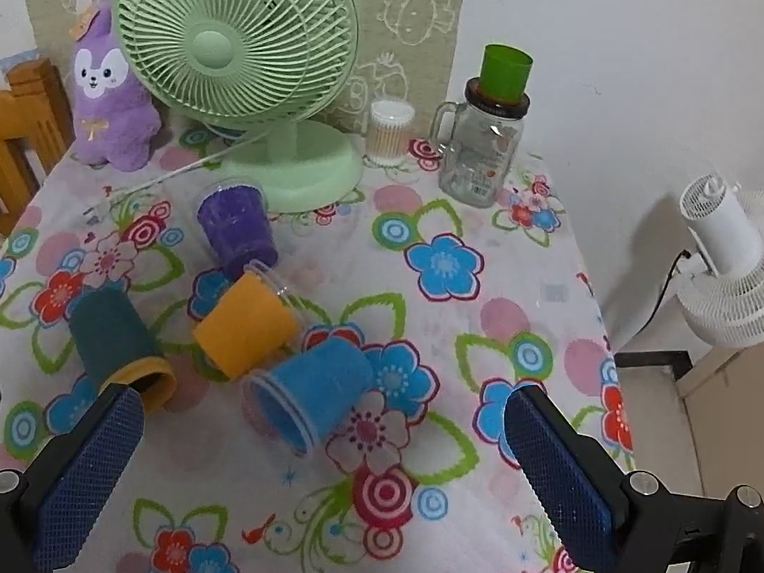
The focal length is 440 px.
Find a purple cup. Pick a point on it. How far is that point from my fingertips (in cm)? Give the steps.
Where the fingertips would meet: pixel (326, 384), depth ≈ 12.9 cm
Purple cup: pixel (233, 209), depth ≈ 40.8 cm
Ahead = object depth - fingertip depth = 40.8 - 12.9 = 27.9 cm
Right of the fingertips ≈ -8.6 cm
Down from the fingertips ≈ -8.8 cm
Distance = √(ahead² + right² + down²) = √(27.9² + (-8.6)² + (-8.8)²) = 30.5 cm
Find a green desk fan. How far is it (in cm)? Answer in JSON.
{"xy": [237, 13], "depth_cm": 28.2}
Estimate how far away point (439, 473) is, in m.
0.31
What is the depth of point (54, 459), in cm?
7.2
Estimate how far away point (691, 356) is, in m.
1.05
